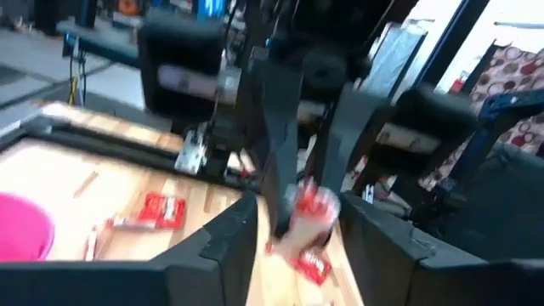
Operator: Would a small leftward step of the gripper, as seen by the wrist camera, shrink its side-to-side gap to the red packet at (163,211)?
Robot: yes
Operator: Which side should I shove the pink bucket at (27,228) from, right or left, so it slides out of the frame across the more distant side edge?
Robot: left
